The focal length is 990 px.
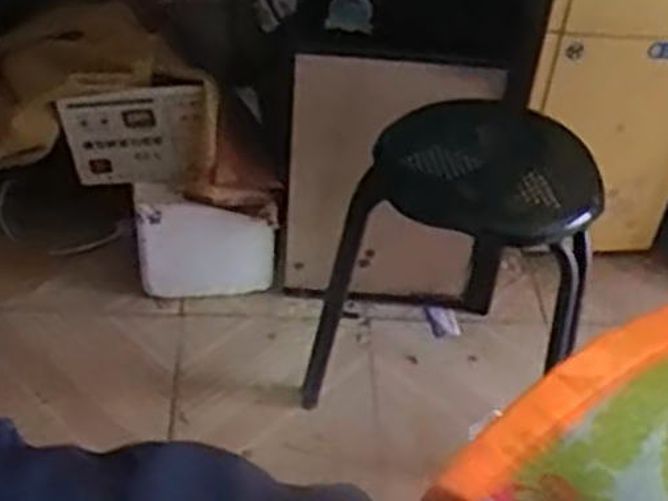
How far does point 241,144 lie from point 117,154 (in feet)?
0.572

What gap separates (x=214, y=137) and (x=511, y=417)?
1034mm

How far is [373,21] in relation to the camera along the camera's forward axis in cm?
127.1

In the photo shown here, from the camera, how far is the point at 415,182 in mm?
1258

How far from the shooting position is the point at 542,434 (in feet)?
0.970

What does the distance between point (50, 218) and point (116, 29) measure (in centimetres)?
35.4

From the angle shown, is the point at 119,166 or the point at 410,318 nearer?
the point at 119,166

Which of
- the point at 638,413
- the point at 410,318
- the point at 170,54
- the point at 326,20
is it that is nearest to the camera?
the point at 638,413

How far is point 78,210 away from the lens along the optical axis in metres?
1.485

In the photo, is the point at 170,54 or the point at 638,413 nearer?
the point at 638,413

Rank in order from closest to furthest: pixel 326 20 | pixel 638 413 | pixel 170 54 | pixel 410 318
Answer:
pixel 638 413
pixel 326 20
pixel 170 54
pixel 410 318

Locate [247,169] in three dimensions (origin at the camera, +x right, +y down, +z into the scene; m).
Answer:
(-0.119, -0.111, 1.360)

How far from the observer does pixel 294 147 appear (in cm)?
135.3

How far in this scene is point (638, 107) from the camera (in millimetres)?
1457

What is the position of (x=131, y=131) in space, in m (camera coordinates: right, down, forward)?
(-0.272, -0.160, 1.333)

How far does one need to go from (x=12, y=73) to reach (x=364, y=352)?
0.635 metres

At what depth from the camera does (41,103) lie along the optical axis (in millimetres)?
1278

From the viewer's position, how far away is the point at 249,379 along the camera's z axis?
1453 millimetres

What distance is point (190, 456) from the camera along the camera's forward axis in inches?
13.68

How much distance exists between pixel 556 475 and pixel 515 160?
103.9 centimetres

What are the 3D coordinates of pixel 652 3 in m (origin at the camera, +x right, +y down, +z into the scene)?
(0.430, -0.333, 1.348)

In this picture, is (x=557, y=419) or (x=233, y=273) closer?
(x=557, y=419)

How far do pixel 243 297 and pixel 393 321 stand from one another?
0.769 ft
